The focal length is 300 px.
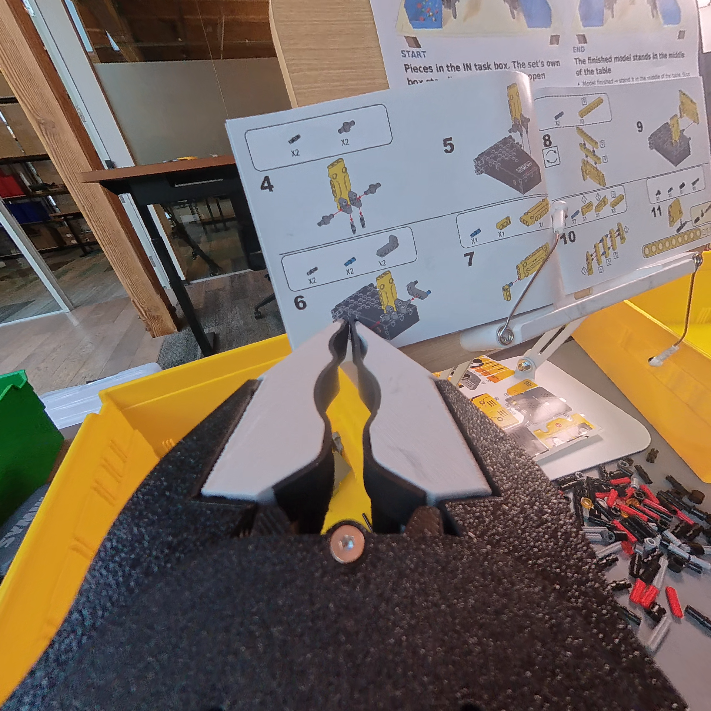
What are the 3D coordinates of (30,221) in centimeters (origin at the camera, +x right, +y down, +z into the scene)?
(-421.4, -174.1, 386.8)

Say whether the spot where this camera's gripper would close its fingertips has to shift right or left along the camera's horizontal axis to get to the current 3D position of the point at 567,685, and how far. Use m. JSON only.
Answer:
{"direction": "right", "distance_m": 0.027}

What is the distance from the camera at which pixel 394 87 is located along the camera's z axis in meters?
0.16

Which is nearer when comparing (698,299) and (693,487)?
(693,487)

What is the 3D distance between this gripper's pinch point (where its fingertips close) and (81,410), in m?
1.14

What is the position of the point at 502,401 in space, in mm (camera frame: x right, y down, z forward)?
(166, 52, 336)

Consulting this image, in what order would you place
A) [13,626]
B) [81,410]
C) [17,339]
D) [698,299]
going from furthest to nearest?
[17,339] → [81,410] → [698,299] → [13,626]

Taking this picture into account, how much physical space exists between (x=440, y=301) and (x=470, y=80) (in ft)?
0.37

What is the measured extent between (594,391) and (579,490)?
0.481 ft

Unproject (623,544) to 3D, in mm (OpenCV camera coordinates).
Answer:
(194, 137, 217)

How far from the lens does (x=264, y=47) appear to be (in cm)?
270.4

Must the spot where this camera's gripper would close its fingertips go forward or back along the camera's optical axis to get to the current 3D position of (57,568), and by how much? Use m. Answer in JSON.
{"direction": "forward", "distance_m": 0.021}

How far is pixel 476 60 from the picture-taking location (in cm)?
17.4

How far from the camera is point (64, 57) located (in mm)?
2250

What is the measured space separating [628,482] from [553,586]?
293 millimetres

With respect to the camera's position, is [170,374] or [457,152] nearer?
[457,152]

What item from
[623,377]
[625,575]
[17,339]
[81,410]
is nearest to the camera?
[625,575]

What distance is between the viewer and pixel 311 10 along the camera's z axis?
0.14 meters

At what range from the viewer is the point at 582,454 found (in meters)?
0.28

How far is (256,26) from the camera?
2.62 m

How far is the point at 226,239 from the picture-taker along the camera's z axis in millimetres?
4456

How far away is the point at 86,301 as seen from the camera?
10.566 feet

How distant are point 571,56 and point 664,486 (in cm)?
33.3

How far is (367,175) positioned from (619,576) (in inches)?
11.99

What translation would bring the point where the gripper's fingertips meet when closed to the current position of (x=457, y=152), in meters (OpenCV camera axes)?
(0.054, -0.093, 0.005)

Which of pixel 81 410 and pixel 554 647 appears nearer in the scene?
pixel 554 647

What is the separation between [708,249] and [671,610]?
0.45 m
